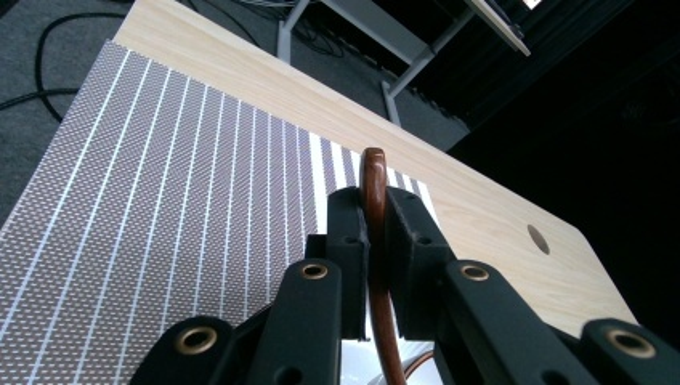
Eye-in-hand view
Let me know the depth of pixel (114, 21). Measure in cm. 113.1 cm.
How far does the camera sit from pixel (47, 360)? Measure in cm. 12.4 cm.
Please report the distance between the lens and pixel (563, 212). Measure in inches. 58.4 in.
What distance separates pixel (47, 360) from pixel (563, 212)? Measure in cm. 172.5 cm.
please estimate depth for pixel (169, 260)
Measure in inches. 6.7 in.
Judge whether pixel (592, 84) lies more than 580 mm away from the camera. Yes.
